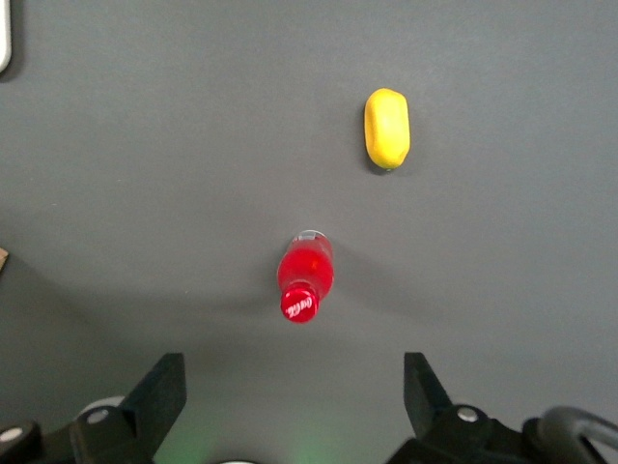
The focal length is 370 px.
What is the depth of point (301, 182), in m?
0.437
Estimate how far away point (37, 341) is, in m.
0.474
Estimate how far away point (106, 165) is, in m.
0.436
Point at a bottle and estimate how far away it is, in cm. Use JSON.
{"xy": [305, 273], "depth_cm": 30.0}
